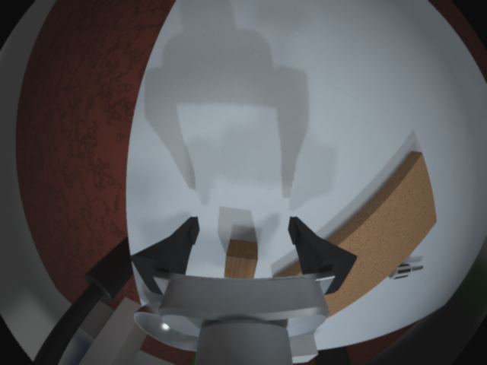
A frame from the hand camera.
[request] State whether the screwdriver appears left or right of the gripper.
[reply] right
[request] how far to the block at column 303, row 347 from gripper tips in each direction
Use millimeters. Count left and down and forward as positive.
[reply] [-119, 290, -58]
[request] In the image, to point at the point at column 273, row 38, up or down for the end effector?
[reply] up
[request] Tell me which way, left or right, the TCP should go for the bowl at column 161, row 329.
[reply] left
